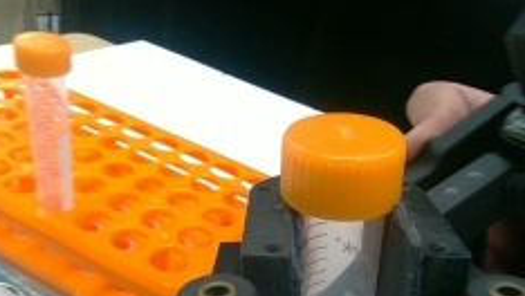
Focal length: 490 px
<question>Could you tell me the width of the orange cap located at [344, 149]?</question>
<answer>0.8 inches</answer>
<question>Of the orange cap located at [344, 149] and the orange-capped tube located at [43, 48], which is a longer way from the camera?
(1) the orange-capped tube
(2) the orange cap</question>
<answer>1</answer>
